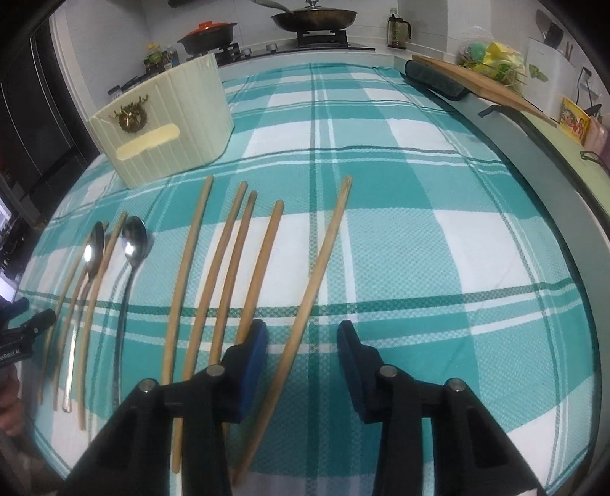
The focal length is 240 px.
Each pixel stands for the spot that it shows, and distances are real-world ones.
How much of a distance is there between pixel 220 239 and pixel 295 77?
0.517m

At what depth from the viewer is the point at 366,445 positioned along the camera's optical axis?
8.8 centimetres

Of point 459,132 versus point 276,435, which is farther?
point 459,132

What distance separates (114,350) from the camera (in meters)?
0.127

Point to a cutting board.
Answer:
(480, 82)

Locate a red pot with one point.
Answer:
(207,34)

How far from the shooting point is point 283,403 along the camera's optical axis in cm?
10.6

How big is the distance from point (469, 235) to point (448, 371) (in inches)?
4.14

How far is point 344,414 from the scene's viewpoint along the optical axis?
0.100 m

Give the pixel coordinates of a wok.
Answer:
(313,16)

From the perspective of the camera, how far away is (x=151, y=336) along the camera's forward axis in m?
0.133

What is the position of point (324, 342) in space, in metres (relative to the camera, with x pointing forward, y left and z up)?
(0.123, -0.013, -0.043)

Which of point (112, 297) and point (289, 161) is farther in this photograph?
point (289, 161)

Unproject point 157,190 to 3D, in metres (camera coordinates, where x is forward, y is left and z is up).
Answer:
(0.228, 0.168, 0.086)

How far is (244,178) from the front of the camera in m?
0.211

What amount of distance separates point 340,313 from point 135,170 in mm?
287

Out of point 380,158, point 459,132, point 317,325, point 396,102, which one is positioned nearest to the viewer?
point 317,325

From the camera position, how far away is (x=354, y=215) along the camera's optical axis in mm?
169

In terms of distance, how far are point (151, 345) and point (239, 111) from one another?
37.9cm

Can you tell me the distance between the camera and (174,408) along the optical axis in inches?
2.48
